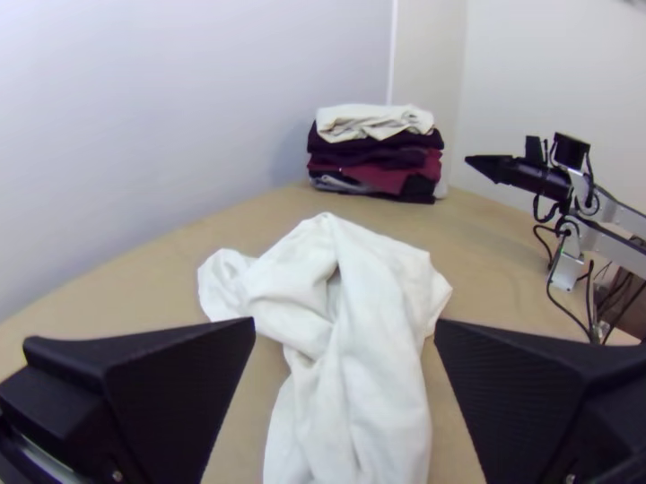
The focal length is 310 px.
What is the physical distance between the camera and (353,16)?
825mm

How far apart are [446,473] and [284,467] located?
0.501 feet

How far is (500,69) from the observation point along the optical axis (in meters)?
1.457

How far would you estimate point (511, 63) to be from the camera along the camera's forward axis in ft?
4.549

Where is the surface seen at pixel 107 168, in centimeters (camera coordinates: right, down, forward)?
(-43.4, -14.9, 49.8)

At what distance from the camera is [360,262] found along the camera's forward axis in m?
0.314

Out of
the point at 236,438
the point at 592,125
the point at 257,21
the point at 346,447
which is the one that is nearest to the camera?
the point at 346,447

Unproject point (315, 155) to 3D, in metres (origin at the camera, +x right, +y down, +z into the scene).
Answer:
(-0.019, -0.204, 0.710)

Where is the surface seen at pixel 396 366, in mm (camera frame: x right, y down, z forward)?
(60, 105, 241)

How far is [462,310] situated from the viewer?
0.411 meters

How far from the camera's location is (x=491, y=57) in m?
1.463

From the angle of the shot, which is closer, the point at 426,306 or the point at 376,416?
the point at 376,416

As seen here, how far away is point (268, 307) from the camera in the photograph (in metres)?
0.319

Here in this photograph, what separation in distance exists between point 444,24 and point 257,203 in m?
1.448

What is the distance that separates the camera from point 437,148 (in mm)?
686

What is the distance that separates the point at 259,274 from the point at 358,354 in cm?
14.1

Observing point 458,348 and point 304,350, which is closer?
point 458,348

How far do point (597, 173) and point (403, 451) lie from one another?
198.6cm

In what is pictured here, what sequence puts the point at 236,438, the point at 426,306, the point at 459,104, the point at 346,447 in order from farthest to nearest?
the point at 459,104 → the point at 426,306 → the point at 236,438 → the point at 346,447

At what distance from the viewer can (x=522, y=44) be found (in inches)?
50.36

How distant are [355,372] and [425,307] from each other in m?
0.116

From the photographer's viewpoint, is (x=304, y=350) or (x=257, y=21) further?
(x=257, y=21)

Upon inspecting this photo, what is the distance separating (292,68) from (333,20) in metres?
0.235
